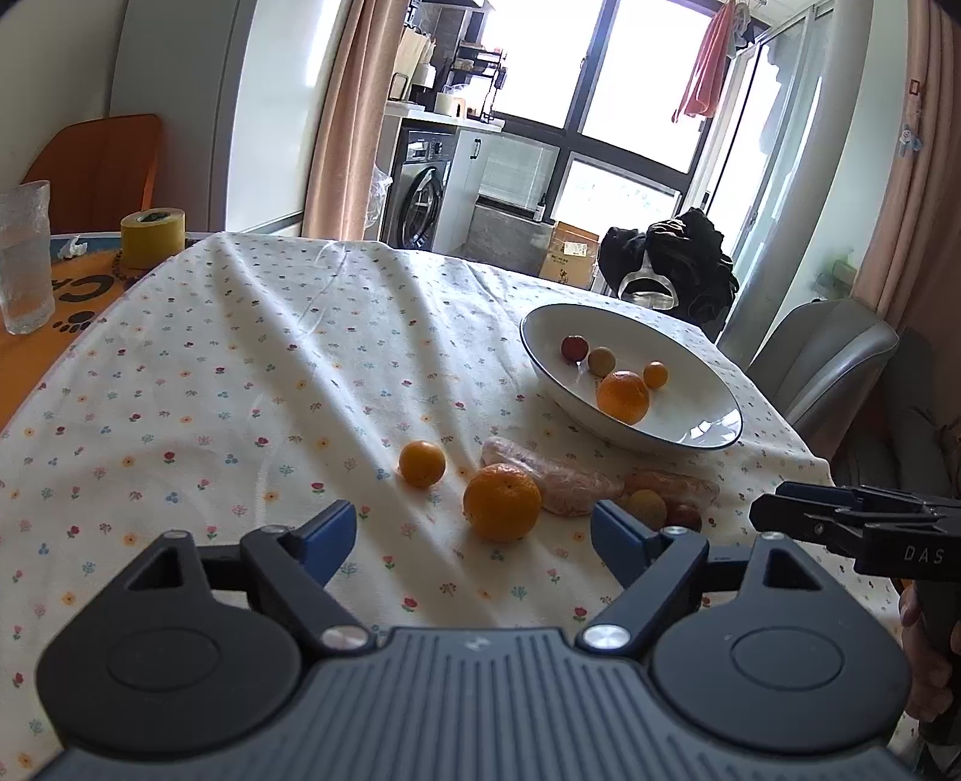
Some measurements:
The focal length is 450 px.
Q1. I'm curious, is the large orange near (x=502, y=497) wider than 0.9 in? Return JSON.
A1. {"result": true}

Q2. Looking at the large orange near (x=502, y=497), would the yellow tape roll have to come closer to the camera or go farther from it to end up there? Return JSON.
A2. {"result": "closer"}

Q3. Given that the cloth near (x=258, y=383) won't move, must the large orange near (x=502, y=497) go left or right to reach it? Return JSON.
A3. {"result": "left"}

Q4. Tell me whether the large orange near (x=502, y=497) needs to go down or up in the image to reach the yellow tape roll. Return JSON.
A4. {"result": "up"}

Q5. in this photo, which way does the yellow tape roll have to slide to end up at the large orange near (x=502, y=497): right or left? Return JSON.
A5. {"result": "right"}

